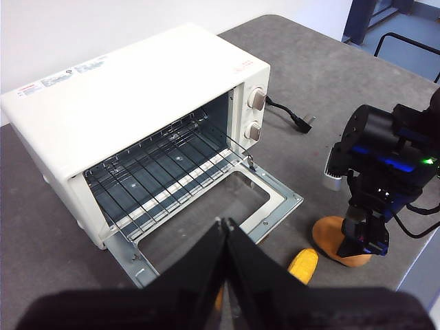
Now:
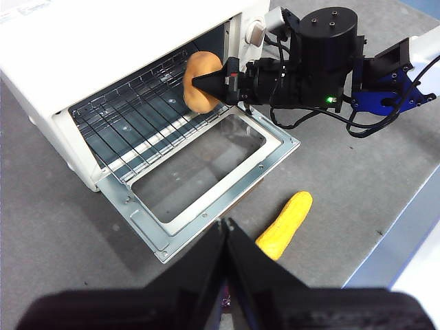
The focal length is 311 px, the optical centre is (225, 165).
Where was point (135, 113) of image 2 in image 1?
[144, 170]
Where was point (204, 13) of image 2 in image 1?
[210, 83]
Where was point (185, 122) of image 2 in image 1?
[191, 179]
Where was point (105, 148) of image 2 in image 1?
[113, 206]
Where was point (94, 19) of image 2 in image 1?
[111, 90]
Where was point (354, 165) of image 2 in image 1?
hidden
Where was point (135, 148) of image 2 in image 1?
[142, 206]
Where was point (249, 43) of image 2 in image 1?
[251, 107]
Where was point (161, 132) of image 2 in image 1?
[168, 189]
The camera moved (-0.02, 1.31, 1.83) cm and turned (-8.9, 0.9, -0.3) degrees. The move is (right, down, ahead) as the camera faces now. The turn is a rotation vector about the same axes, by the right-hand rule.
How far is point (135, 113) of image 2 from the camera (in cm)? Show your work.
In image 1: (144, 170)
Lens distortion: small
Without the rotation = (144, 170) rotated by (8.9, -0.9, 0.3) degrees = (138, 121)
Shift in y = 121 - 113 = 8 px, too small to triangulate
Estimated depth ≈ 56.2 cm
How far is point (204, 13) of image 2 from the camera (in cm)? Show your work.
In image 1: (210, 83)
Lens distortion: small
Without the rotation = (210, 83) rotated by (8.9, -0.9, 0.3) degrees = (205, 28)
Shift in y = 28 - 13 = 15 px
Pixels from centre = 28 - 165 = -137 px
Depth = (focal length · move down - pixels from centre · move ahead) / shift = (311 · 1.31 - (-137) · 1.83) / 15 = (407.41 - (-250.71)) / 15 = 658.12 / 15 = 43.9 cm
